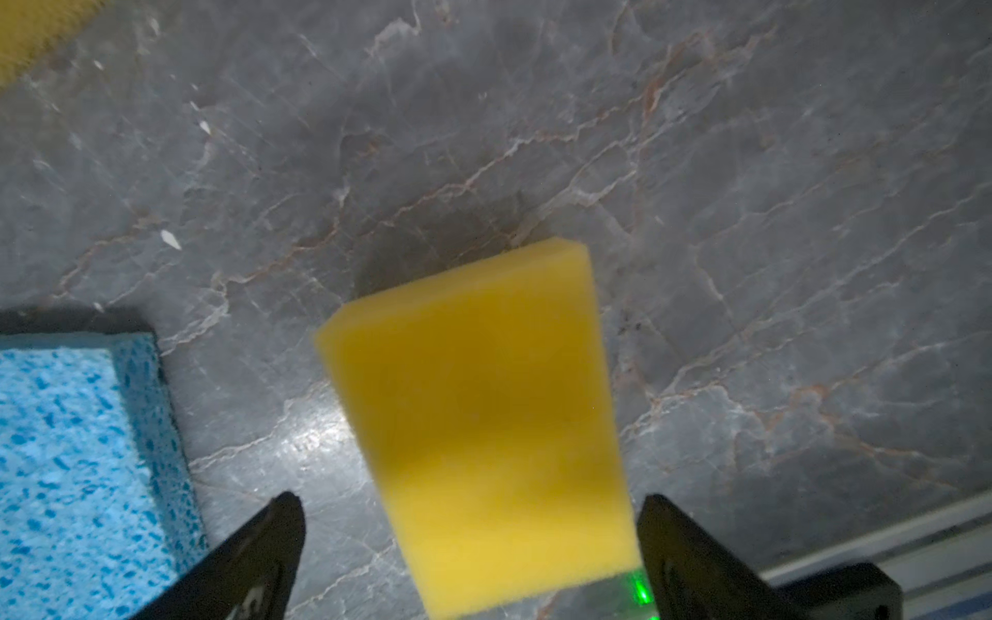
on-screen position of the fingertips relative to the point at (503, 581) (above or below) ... above
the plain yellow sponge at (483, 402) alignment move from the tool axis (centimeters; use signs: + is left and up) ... (-0.1, 2.8)
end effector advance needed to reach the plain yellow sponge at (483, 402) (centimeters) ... 0.7
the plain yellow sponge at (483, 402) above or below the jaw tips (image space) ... above
